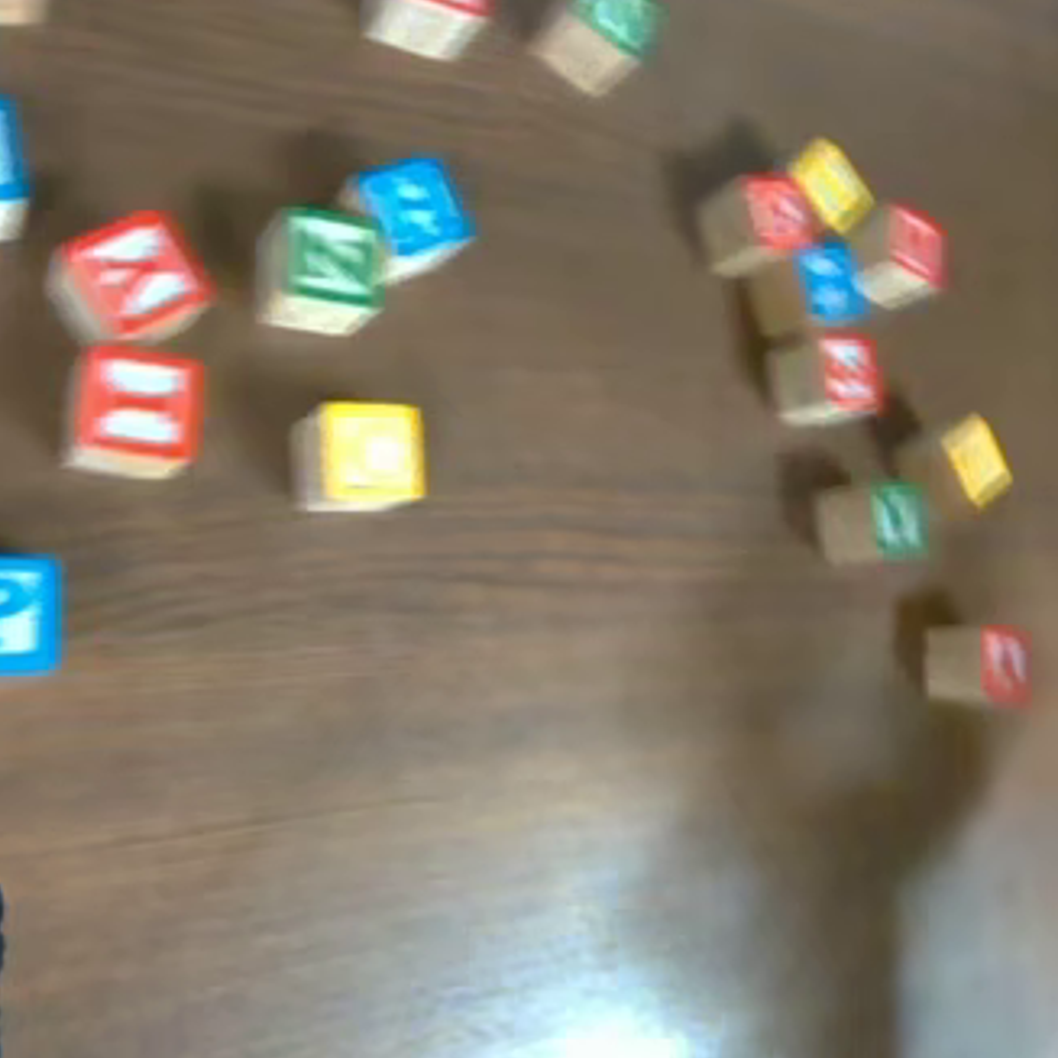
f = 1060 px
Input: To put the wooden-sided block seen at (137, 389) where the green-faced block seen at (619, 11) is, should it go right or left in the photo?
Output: Right.
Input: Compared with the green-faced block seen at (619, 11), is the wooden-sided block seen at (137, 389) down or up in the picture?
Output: Down.
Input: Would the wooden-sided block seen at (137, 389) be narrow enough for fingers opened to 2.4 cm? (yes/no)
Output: No.
